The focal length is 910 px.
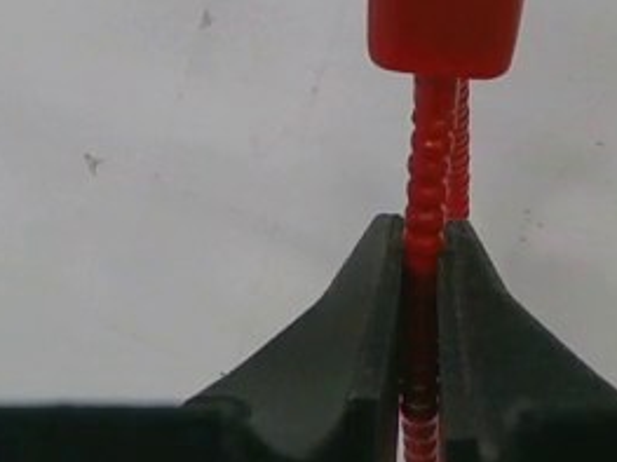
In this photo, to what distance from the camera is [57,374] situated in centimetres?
31.4

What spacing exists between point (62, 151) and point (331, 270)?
0.363 ft

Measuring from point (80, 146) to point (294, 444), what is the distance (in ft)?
0.92

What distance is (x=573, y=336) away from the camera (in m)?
0.22

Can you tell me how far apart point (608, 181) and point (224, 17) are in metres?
0.13

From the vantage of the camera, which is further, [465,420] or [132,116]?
[132,116]

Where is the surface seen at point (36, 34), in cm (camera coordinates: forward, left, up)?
(32.5, 9.3, 6.9)

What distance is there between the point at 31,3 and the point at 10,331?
0.368ft

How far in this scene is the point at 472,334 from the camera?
0.10m

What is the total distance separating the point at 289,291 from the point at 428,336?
14.5 centimetres

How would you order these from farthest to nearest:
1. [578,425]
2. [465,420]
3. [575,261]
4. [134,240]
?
[134,240] → [575,261] → [465,420] → [578,425]

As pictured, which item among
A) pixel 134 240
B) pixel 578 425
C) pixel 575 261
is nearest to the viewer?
pixel 578 425

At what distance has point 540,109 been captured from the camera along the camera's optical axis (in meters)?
0.23

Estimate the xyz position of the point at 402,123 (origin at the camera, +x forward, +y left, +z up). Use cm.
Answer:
(25.0, -2.6, 3.0)

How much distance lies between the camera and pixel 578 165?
0.733 ft

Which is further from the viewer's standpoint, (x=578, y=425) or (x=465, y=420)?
(x=465, y=420)

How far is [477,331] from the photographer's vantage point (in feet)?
0.32

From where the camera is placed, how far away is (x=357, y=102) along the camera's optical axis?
0.26 m

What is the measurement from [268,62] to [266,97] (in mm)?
11

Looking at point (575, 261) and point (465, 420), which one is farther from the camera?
point (575, 261)

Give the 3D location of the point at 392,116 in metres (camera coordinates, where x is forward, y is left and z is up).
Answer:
(0.251, -0.023, 0.032)

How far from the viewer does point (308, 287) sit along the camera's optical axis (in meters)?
0.27

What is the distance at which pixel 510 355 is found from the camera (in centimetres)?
9.0
